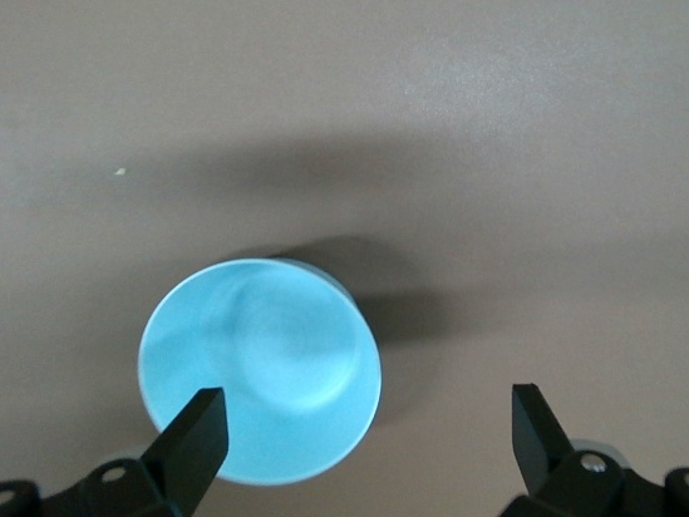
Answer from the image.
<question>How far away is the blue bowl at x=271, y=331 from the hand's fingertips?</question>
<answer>about 13.7 cm</answer>
